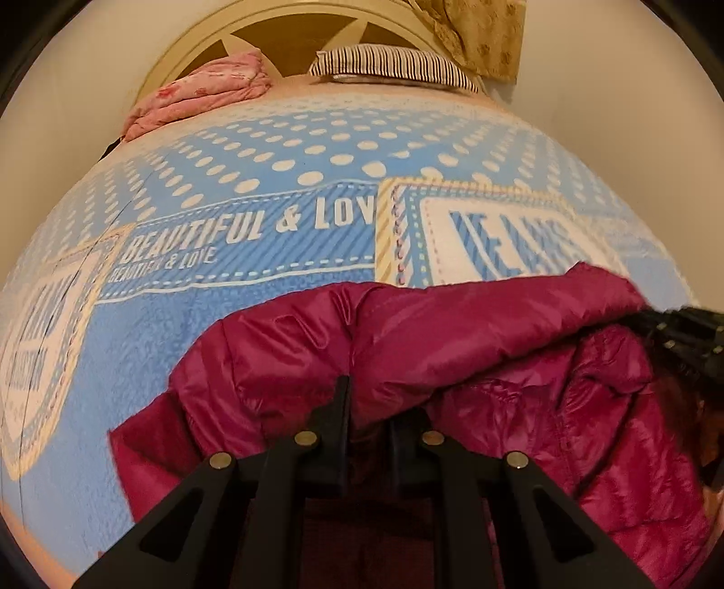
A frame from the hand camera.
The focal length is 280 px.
Tell me the distance from the viewpoint to the point at 544,247. I need it in millimeters. Just the number.
232

What's the camera depth reading for the point at 246,275 in millimeters? Just the number.
191

What's the 3D distance the point at 458,355 to the point at 232,115 in millimeters? Just the number.
726

